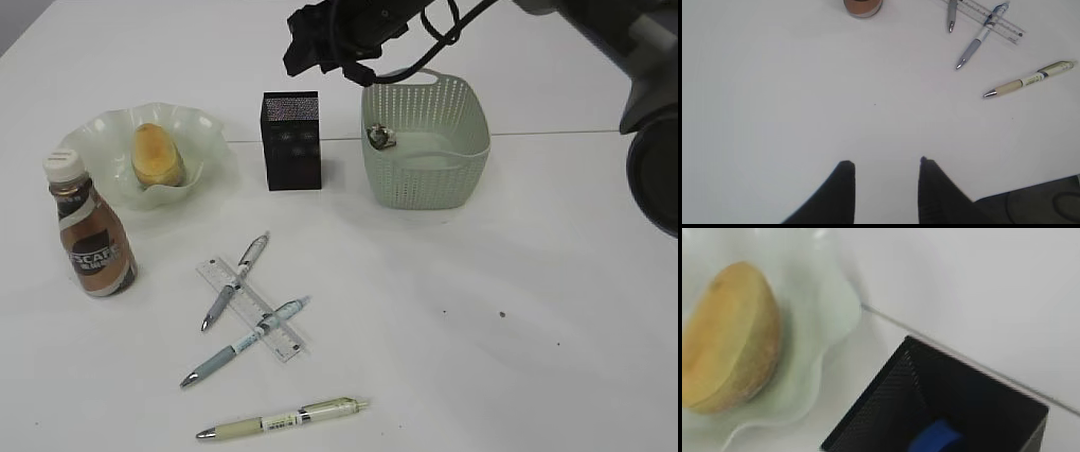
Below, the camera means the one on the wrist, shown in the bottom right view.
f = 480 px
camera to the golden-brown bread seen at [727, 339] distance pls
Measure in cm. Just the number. 32.5
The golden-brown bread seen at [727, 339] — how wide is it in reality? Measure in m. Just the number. 0.070
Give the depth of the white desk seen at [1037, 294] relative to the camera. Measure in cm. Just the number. 34.5
